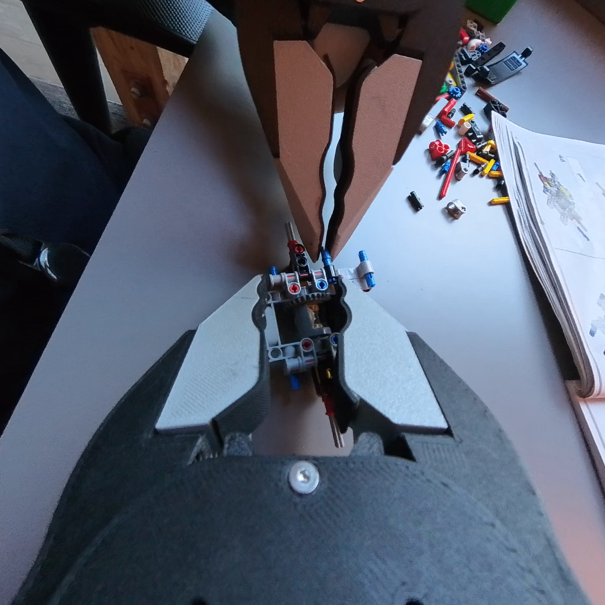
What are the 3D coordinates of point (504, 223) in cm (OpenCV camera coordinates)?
(18.1, -7.1, 22.8)

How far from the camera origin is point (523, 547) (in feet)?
0.15

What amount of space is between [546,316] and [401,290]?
0.13 m

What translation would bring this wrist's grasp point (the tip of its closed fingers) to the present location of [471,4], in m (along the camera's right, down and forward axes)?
(0.215, -0.363, 0.169)

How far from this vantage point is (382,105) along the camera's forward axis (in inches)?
4.52

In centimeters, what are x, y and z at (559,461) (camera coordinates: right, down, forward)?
(17.3, 10.7, 17.0)

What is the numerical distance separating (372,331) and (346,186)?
0.08 meters

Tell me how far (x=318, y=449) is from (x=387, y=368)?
9.1 cm

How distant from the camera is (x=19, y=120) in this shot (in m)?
0.17

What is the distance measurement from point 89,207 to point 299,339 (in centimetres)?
20.9

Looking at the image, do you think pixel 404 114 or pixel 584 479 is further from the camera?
pixel 584 479

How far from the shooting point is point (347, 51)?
0.388ft

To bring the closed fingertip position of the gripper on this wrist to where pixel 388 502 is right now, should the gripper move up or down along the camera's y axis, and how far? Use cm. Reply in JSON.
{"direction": "down", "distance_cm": 5.1}

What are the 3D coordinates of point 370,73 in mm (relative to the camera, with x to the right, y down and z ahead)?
(29, -98, 109)

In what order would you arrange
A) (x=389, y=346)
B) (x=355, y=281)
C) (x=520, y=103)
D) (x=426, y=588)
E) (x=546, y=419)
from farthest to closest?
(x=520, y=103), (x=546, y=419), (x=355, y=281), (x=389, y=346), (x=426, y=588)

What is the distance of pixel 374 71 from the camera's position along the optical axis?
0.11 metres

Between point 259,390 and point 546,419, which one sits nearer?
point 259,390

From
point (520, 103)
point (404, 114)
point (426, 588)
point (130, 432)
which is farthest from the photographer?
point (520, 103)

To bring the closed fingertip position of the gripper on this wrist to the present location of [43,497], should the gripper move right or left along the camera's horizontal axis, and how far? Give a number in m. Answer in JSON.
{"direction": "left", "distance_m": 0.115}

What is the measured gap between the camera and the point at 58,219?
180 mm

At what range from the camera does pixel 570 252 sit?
0.22 metres

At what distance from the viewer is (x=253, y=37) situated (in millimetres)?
99

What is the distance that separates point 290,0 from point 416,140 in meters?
0.18

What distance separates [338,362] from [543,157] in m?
0.34

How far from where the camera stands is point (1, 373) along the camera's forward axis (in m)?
0.17

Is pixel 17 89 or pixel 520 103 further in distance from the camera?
pixel 520 103

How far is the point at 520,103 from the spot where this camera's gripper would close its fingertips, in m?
0.35
